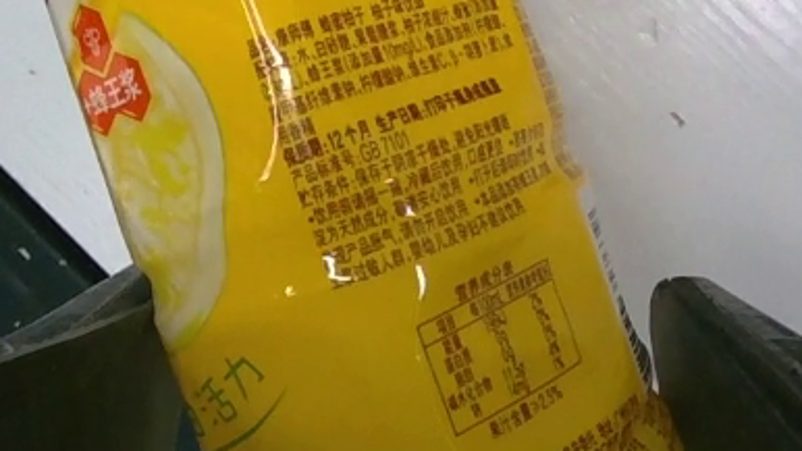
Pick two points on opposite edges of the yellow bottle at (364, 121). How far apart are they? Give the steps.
Real span ≈ 5.6 cm
Endpoints: (118, 206), (538, 62)
Span in the image = sqrt((538 - 118)^2 + (206 - 62)^2) = 444 px
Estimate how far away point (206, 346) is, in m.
0.10
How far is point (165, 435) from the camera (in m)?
0.12
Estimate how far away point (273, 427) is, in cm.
10.2
